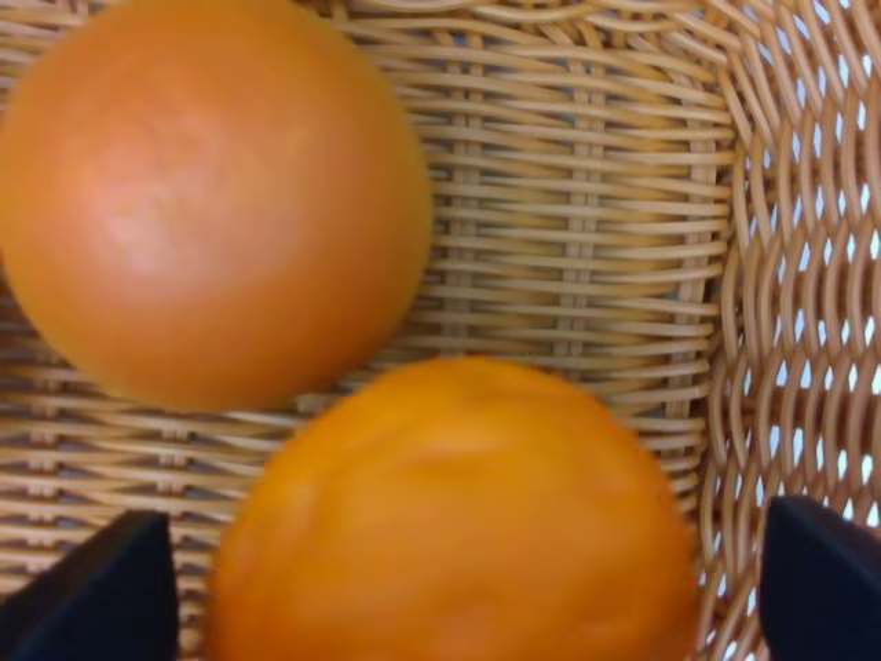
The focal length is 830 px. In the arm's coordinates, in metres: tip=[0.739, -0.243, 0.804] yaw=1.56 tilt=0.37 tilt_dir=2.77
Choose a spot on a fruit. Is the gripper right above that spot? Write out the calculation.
Fruit: at (390, 568)
Going straight down, the gripper lands at: (471, 549)
Offset right in the image ≈ -0.012 m
Offset up in the image ≈ 0.001 m
Image right, in the arm's axes = (cos(yaw), sin(yaw)) = (cos(1.56), sin(1.56)) = (0.011, 1.000)
Image up, in the arm's axes = (-sin(yaw), cos(yaw)) = (-1.000, 0.011)
Move = offset right · image right + offset up · image up = -0.012 · (0.011, 1.000) + 0.001 · (-1.000, 0.011) = (-0.001, -0.012) m
Target = tip + move = (0.739, -0.243) + (-0.001, -0.012) = (0.738, -0.255) m
Length of the move = √((-0.001)² + (-0.012)²) = 0.012 m
Lined up (within 0.02 m)? 0.012 < 0.02, so yes
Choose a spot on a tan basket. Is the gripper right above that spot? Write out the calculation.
Tan basket: at (655, 168)
Going straight down, the gripper lands at: (471, 549)
Offset right in the image ≈ 0.048 m
Offset up in the image ≈ 0.064 m
Image right, in the arm's axes = (cos(yaw), sin(yaw)) = (cos(1.56), sin(1.56)) = (0.011, 1.000)
Image up, in the arm's axes = (-sin(yaw), cos(yaw)) = (-1.000, 0.011)
Move = offset right · image right + offset up · image up = 0.048 · (0.011, 1.000) + 0.064 · (-1.000, 0.011) = (-0.063, 0.049) m
Target = tip + move = (0.739, -0.243) + (-0.063, 0.049) = (0.676, -0.194) m
Length of the move = √((-0.063)² + 0.049²) = 0.080 m
Lined up (within 0.02 m)? 0.080 ≥ 0.02, so no
